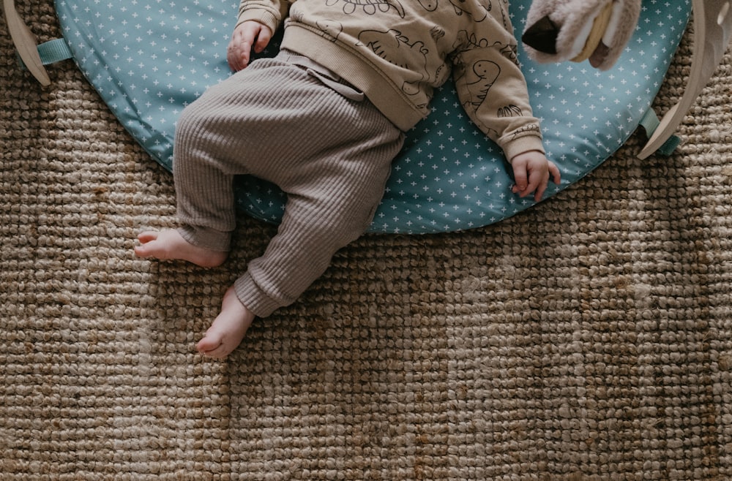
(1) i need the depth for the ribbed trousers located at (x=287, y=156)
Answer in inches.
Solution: 43.6 inches
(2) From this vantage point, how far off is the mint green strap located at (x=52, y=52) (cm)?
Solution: 120.3 centimetres
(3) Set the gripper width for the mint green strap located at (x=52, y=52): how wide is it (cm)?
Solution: 2.8 centimetres
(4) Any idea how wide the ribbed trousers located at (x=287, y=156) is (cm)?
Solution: 25.1 centimetres
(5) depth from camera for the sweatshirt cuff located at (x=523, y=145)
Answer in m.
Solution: 1.142 metres
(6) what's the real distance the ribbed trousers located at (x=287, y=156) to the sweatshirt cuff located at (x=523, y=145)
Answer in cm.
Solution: 28.7 centimetres
